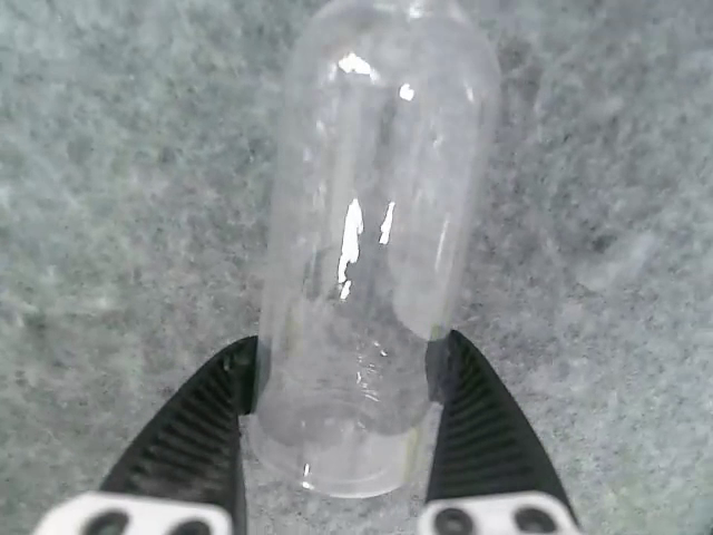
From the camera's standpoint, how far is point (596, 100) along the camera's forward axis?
0.13 meters

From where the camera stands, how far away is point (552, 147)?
0.444ft

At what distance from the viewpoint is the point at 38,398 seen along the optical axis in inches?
5.39

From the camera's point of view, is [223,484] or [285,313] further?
[285,313]

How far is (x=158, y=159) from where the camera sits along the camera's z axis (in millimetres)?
122

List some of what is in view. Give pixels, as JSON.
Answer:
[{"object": "clear uncapped bottle", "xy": [373, 223]}]

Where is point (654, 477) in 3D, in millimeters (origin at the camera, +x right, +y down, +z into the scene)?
(104, 76, 182)

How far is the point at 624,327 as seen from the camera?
15.9cm

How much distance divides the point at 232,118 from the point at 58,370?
0.269ft

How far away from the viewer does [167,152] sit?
0.12 metres

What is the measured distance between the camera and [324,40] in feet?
0.37

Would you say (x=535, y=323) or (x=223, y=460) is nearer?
(x=223, y=460)

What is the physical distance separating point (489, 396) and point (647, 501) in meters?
0.13

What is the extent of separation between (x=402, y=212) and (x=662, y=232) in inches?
3.31

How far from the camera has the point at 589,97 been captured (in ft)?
0.43

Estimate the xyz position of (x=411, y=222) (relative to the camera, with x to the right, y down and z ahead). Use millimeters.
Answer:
(11, -11, 122)

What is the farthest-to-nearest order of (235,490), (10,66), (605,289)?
(605,289) > (10,66) > (235,490)

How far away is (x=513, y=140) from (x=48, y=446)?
0.506 feet
